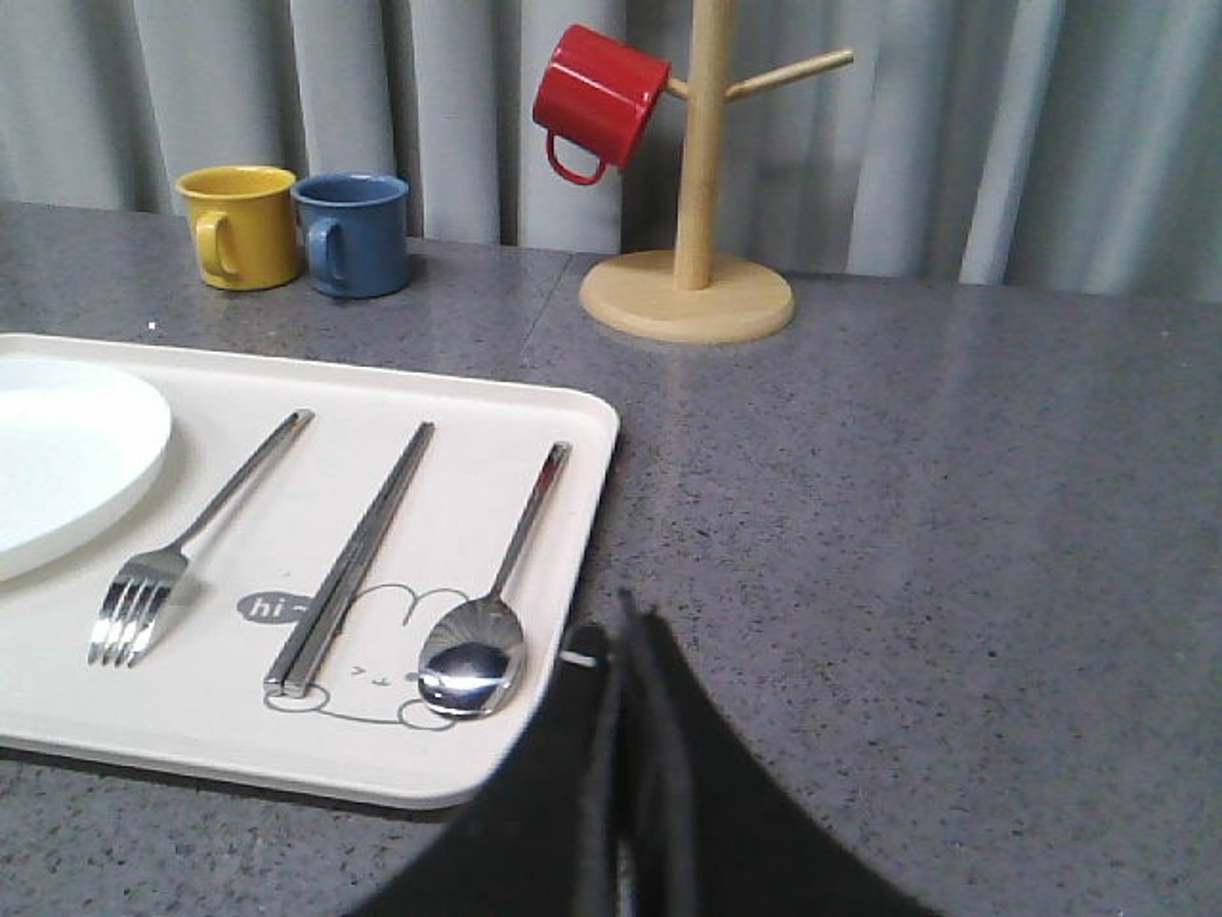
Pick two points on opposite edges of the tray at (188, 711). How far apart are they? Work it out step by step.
Actual size ≈ 20.7 cm
Edges: (71, 553), (566, 607)
Apparent size = √((566 - 71)² + (607 - 553)²) = 498 px
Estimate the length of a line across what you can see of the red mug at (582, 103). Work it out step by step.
Actual size ≈ 6.8 cm
Edges: (540, 83), (640, 131)
Apparent size = √((640 - 540)² + (131 - 83)²) = 111 px
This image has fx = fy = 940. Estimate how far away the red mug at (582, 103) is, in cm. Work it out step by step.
Distance from the camera = focal length · actual size / apparent size = 940 · 6.8 / 111 = 57.6 cm
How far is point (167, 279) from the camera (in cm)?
65.3
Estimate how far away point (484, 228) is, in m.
0.75
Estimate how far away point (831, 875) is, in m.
0.07
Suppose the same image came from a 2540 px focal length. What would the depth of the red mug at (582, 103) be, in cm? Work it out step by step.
Distance from the camera = focal length · actual size / apparent size = 2540 · 6.8 / 111 = 155.6 cm
